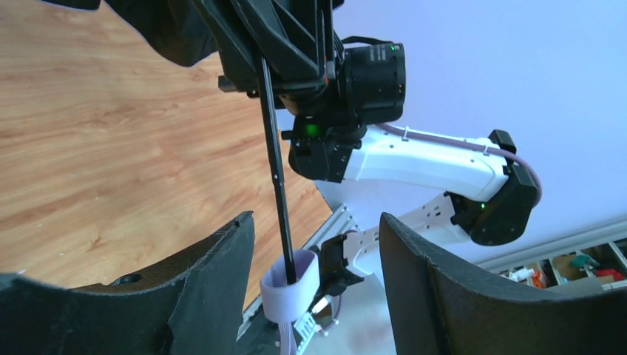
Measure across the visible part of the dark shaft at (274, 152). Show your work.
Physical size ≈ 13.4 cm
Edge pixels: (260, 55), (294, 282)
Size in pixels = √((294 - 260)² + (282 - 55)²) = 230 px
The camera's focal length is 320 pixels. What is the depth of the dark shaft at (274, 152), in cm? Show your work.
Distance from the camera = focal length × physical size / size in pixels = 320 × 13.4 / 230 = 18.6 cm
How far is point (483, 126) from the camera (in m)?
0.689
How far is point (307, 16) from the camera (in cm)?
19.6
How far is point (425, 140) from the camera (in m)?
0.359
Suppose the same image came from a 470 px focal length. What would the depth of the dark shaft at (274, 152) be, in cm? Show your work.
Distance from the camera = focal length × physical size / size in pixels = 470 × 13.4 / 230 = 27.4 cm
